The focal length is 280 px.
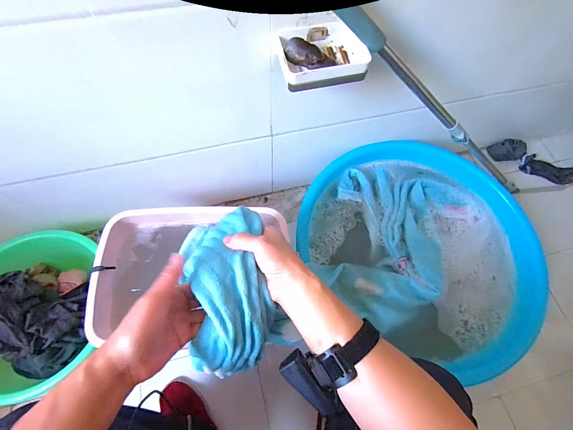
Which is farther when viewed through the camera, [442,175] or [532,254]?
[442,175]

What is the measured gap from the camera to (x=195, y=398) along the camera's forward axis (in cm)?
63.5

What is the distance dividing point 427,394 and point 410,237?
0.53 meters

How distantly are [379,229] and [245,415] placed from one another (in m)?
0.59

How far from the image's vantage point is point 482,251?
2.399ft

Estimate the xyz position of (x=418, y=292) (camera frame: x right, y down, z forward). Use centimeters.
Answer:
(32.9, 19.2, 68.4)

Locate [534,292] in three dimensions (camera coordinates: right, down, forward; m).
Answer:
(0.594, 0.185, 0.659)

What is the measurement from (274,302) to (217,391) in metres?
0.53

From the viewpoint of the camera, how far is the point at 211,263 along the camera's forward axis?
1.080 feet

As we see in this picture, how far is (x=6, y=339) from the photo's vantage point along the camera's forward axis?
57.8cm

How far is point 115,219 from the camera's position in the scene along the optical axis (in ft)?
2.10

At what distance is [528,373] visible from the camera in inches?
31.95

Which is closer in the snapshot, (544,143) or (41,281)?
(41,281)

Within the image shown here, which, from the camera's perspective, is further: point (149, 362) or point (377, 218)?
point (377, 218)

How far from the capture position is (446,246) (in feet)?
2.39

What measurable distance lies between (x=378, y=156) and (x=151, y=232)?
2.161 ft

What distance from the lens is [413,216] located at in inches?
30.06

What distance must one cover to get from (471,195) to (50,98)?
1134mm

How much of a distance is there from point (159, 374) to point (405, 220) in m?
0.84

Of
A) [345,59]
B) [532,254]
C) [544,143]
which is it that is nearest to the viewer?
[345,59]

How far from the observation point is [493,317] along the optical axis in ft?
2.20

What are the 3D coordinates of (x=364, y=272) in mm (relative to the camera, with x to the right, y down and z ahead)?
(201, 147, 708)

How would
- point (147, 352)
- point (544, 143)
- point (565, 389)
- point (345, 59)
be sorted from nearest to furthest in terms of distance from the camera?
point (147, 352)
point (345, 59)
point (565, 389)
point (544, 143)
